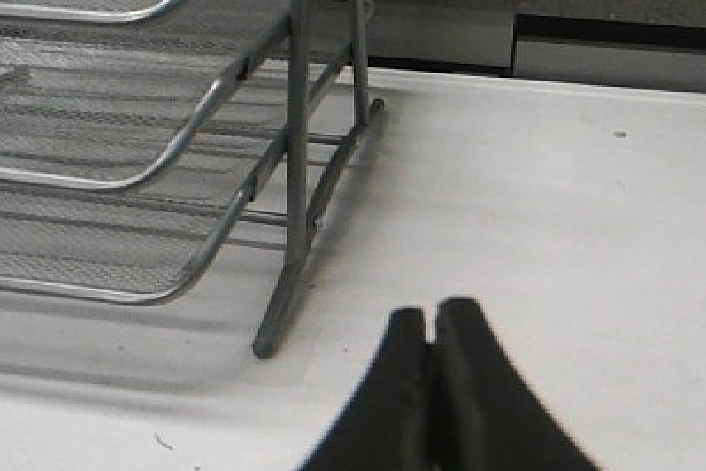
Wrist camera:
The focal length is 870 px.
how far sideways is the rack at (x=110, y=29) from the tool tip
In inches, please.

Left: 4.7 inches.

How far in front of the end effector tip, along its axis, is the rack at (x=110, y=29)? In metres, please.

0.215 metres.

